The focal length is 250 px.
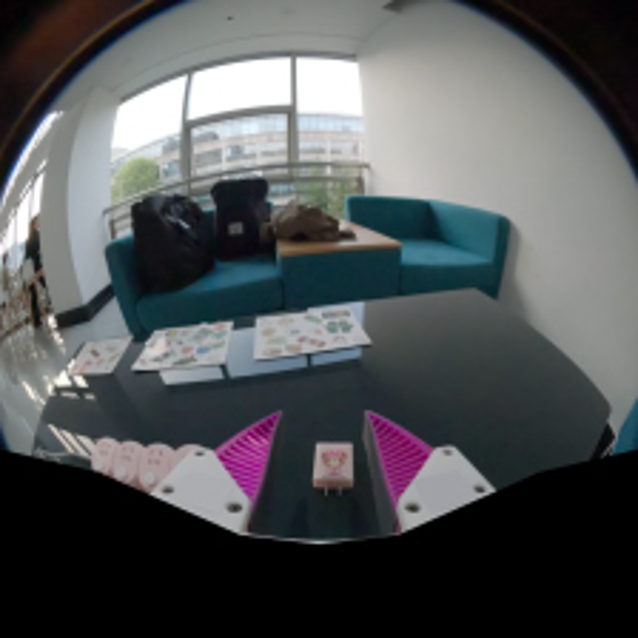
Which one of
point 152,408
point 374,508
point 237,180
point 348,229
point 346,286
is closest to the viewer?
point 374,508

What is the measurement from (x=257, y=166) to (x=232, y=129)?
0.661 metres

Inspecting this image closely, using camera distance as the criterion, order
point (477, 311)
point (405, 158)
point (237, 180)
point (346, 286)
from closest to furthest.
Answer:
point (477, 311)
point (346, 286)
point (237, 180)
point (405, 158)

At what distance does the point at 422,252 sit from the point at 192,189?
260.0cm

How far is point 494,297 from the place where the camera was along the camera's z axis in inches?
44.10

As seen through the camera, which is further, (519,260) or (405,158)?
(405,158)

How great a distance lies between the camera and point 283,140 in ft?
7.716

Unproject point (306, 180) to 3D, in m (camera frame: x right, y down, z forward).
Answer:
(-0.153, -1.561, 2.528)

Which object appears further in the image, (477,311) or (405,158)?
(405,158)

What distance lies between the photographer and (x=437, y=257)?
1.051 m

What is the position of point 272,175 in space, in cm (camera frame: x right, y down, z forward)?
(-53.6, -160.8, 243.8)

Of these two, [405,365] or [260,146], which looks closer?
[405,365]

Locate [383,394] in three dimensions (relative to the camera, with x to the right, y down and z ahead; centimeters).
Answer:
(9.0, 10.9, 33.6)

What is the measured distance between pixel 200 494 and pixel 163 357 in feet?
1.464

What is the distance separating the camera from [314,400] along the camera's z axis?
0.334 m

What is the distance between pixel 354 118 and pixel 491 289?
260.5 centimetres

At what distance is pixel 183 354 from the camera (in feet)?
1.414

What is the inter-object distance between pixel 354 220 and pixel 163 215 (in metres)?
1.086

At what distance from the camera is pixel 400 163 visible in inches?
71.59

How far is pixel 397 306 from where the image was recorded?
0.572m

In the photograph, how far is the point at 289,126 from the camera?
2243mm

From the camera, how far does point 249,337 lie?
48.1cm

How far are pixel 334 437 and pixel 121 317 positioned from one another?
226.8 cm
